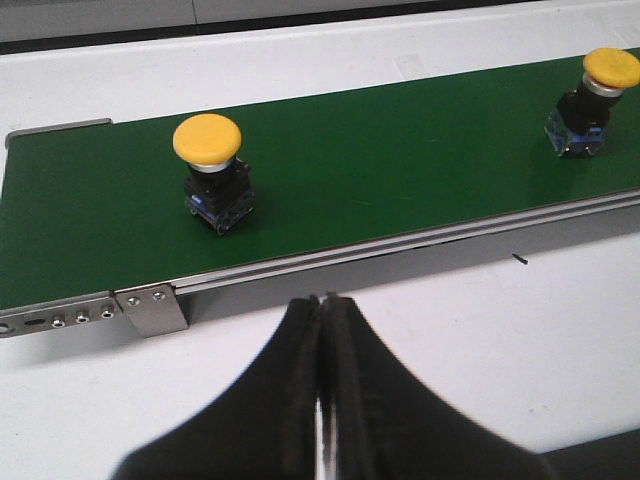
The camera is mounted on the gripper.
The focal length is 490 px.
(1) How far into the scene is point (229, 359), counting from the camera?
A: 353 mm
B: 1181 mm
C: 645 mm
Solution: A
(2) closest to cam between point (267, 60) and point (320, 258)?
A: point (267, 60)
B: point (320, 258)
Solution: B
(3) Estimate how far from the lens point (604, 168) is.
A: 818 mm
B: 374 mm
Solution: B
